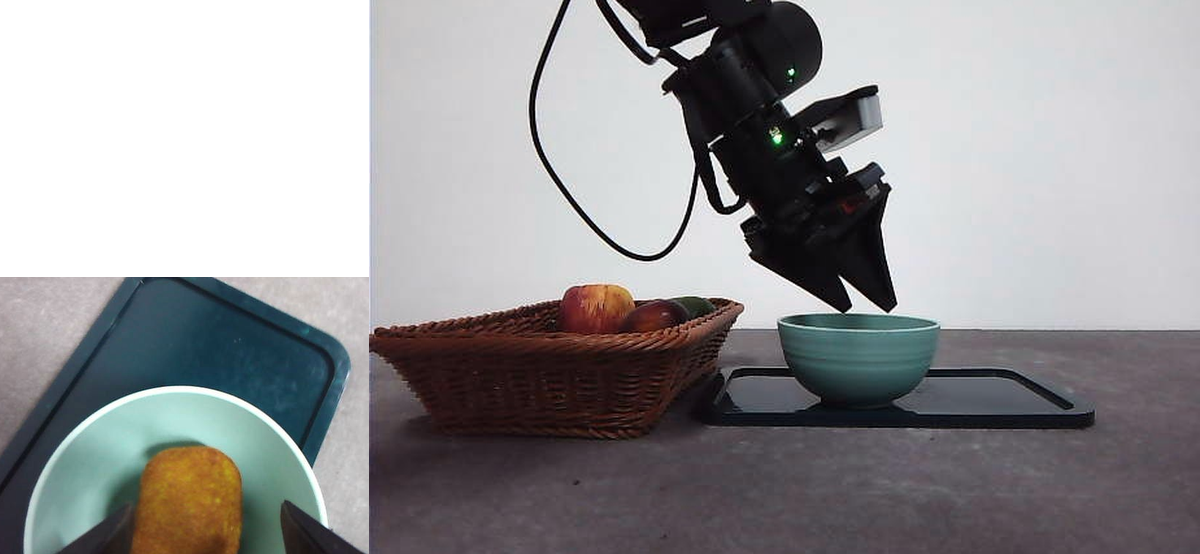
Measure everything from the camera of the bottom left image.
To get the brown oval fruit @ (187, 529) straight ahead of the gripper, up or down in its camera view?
down
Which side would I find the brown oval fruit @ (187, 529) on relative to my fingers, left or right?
left
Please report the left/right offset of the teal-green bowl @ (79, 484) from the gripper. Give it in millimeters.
left by 61
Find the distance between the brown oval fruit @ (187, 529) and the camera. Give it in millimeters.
145
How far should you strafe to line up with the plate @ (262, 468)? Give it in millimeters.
right by 26
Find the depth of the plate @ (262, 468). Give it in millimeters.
167
